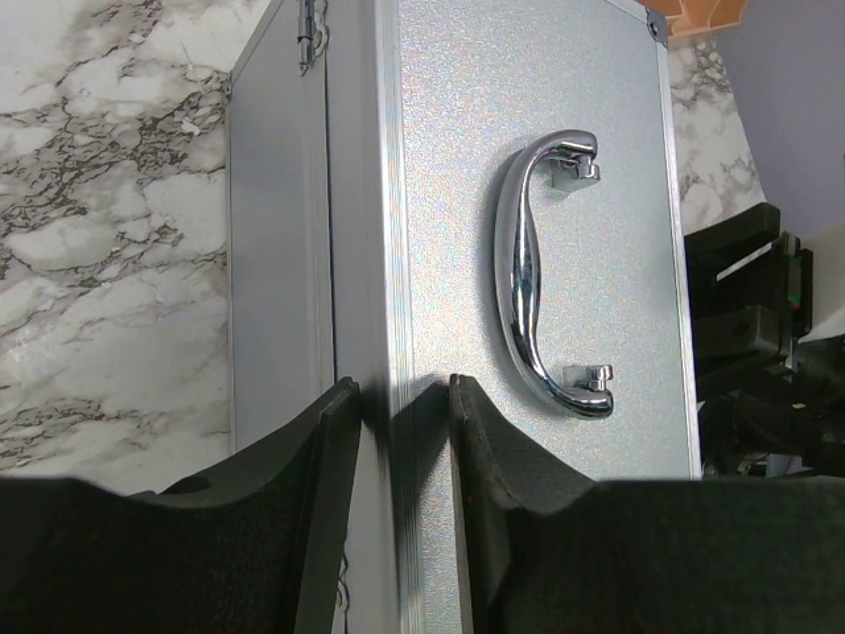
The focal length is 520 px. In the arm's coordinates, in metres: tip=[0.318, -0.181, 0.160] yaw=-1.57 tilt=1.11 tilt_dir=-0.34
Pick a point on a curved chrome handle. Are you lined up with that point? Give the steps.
Curved chrome handle: pixel (585, 395)
Spot straight below the gripper: (402, 388)
Offset right in the image: about 0.058 m
Offset up in the image: about -0.002 m
Image right, in the arm's axes = (cos(yaw), sin(yaw)) = (cos(-1.57), sin(-1.57)) = (0.001, -1.000)
Image up, in the arm's axes = (-sin(yaw), cos(yaw)) = (1.000, 0.001)
Move = offset right * image right + offset up * image up = 0.058 * (0.001, -1.000) + (-0.002) * (1.000, 0.001) = (-0.002, -0.058) m
New position = tip + move = (0.318, -0.181) + (-0.002, -0.058) = (0.316, -0.239) m
Length of the move = sqrt((-0.002)^2 + (-0.058)^2) = 0.058 m
Lined up (within 0.02 m)? 0.058 >= 0.02, so no
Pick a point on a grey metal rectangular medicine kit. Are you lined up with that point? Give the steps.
Grey metal rectangular medicine kit: pixel (417, 141)
Spot straight below the gripper: (402, 388)
Offset right in the image: about -0.002 m
Offset up in the image: about 0.070 m
Image right, in the arm's axes = (cos(yaw), sin(yaw)) = (cos(-1.57), sin(-1.57)) = (0.001, -1.000)
Image up, in the arm's axes = (-sin(yaw), cos(yaw)) = (1.000, 0.001)
Move = offset right * image right + offset up * image up = -0.002 * (0.001, -1.000) + 0.070 * (1.000, 0.001) = (0.070, 0.002) m
New position = tip + move = (0.318, -0.181) + (0.070, 0.002) = (0.388, -0.179) m
Length of the move = sqrt(0.070^2 + 0.002^2) = 0.070 m
Lined up (within 0.02 m)? 0.070 >= 0.02, so no
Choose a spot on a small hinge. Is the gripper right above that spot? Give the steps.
Small hinge: pixel (655, 20)
Spot straight below the gripper: (402, 388)
Offset right in the image: about 0.121 m
Offset up in the image: about 0.160 m
Image right, in the arm's axes = (cos(yaw), sin(yaw)) = (cos(-1.57), sin(-1.57)) = (0.001, -1.000)
Image up, in the arm's axes = (-sin(yaw), cos(yaw)) = (1.000, 0.001)
Move = offset right * image right + offset up * image up = 0.121 * (0.001, -1.000) + 0.160 * (1.000, 0.001) = (0.160, -0.121) m
New position = tip + move = (0.318, -0.181) + (0.160, -0.121) = (0.478, -0.302) m
Length of the move = sqrt(0.160^2 + (-0.121)^2) = 0.201 m
Lined up (within 0.02 m)? 0.201 >= 0.02, so no
